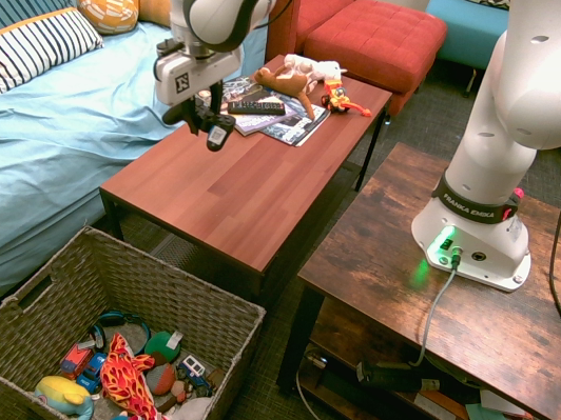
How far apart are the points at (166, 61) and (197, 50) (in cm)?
5.7
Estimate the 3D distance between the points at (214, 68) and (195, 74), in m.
0.05
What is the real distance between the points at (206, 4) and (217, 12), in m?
0.02
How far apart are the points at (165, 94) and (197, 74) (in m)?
0.07
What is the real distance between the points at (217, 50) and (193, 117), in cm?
22.2
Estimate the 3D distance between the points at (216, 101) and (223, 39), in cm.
26.3
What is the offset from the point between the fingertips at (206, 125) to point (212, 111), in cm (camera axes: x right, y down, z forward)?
1.4, -3.0, -0.2
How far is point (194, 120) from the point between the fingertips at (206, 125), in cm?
5.6
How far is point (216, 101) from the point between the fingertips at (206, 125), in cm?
5.8
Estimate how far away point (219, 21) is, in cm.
56.4
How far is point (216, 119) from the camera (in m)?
0.88
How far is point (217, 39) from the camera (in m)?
0.58
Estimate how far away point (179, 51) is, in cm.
70.9
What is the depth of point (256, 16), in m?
0.60
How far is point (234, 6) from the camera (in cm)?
55.2
